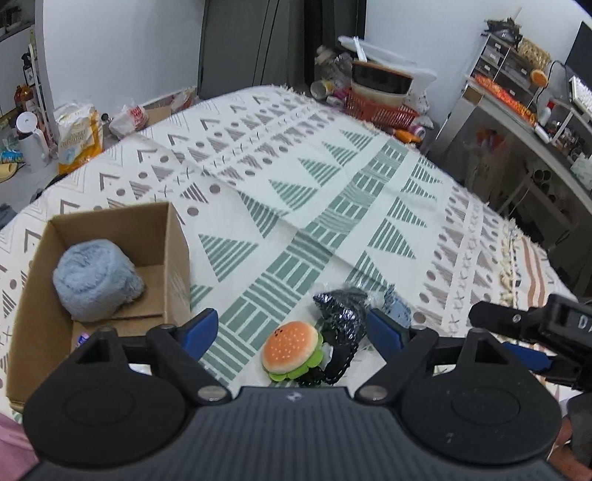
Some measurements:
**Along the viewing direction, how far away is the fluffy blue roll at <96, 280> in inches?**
7.9

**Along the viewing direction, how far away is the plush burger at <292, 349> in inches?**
9.1

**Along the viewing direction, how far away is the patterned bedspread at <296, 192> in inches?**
16.4

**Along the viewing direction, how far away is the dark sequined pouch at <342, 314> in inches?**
10.2

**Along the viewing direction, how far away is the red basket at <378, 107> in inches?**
22.8

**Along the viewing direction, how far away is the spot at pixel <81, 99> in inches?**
31.8

